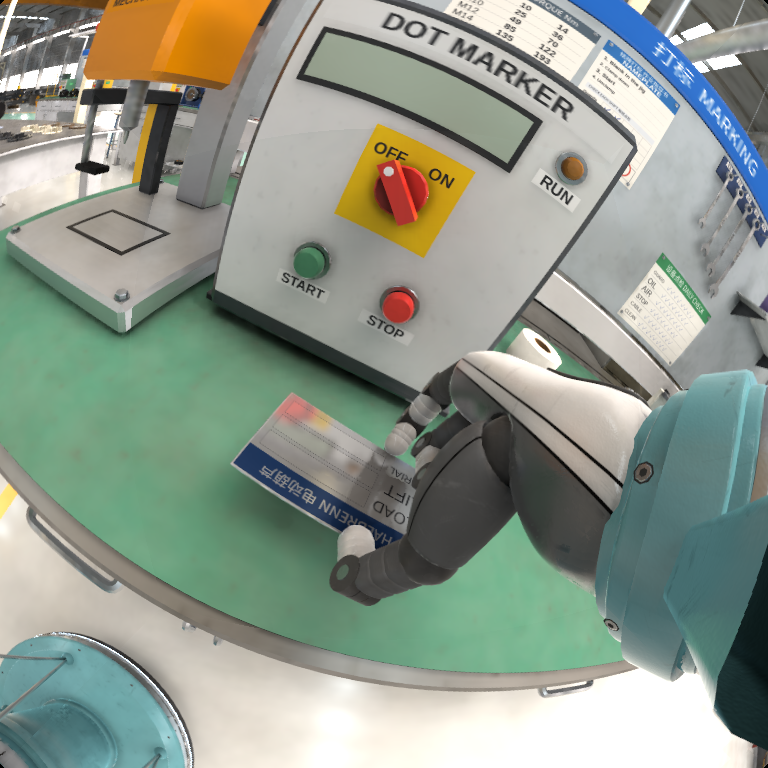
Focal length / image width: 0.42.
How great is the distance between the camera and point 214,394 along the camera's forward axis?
223mm

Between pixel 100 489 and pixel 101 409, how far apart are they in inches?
2.38

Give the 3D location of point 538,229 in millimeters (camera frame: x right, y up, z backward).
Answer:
(106, 106, -189)

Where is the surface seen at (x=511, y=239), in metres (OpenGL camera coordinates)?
(0.088, 0.100, -0.197)

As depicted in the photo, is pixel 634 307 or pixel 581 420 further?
pixel 634 307

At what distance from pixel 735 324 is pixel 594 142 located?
1.036 metres

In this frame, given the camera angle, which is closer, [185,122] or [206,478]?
[206,478]

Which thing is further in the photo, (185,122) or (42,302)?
(185,122)

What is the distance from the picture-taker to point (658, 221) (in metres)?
0.506

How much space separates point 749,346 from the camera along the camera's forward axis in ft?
1.904

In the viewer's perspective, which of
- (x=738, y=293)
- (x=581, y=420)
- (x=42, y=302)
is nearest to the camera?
(x=581, y=420)

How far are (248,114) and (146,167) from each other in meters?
0.168

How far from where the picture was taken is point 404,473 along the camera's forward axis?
18.2cm

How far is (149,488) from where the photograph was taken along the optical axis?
153mm

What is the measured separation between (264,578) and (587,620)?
295 millimetres

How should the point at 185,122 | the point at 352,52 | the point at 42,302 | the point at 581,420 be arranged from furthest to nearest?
1. the point at 185,122
2. the point at 42,302
3. the point at 352,52
4. the point at 581,420

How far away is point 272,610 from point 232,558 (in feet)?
0.121

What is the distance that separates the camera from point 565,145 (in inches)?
5.85

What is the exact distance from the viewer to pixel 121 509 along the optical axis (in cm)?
13.4

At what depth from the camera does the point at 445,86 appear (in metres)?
0.140

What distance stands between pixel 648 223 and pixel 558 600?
0.794 meters

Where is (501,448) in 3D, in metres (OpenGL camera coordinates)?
(0.030, -0.017, -0.079)

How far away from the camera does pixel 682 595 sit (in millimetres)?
17
